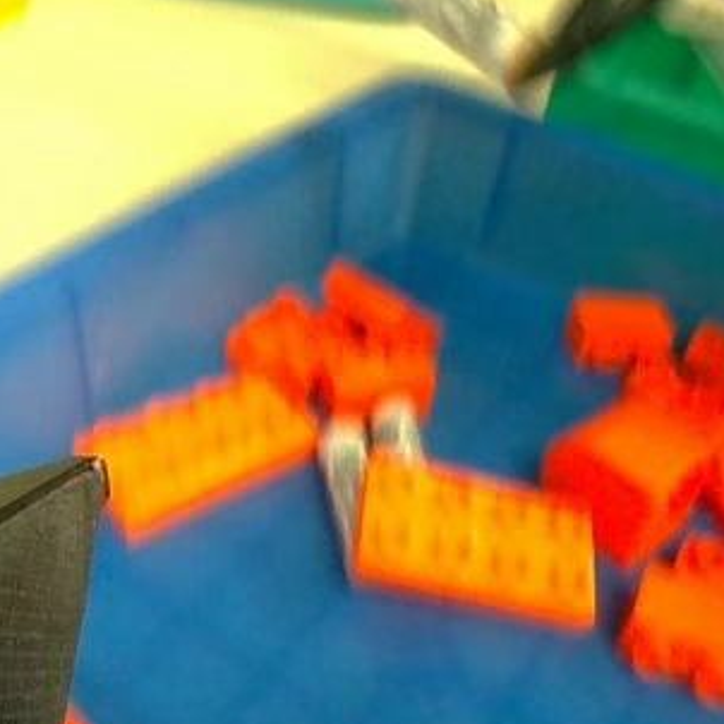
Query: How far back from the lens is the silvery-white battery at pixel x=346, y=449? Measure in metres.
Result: The depth is 0.253 m.
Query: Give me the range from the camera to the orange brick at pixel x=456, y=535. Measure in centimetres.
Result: Approximately 22.6 cm.
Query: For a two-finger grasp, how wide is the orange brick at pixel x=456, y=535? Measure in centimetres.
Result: Probably around 3.2 cm.
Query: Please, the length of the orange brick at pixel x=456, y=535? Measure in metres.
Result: It measures roughly 0.059 m.
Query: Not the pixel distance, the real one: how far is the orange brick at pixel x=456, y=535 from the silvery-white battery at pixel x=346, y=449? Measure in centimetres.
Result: They're about 4.2 cm apart.
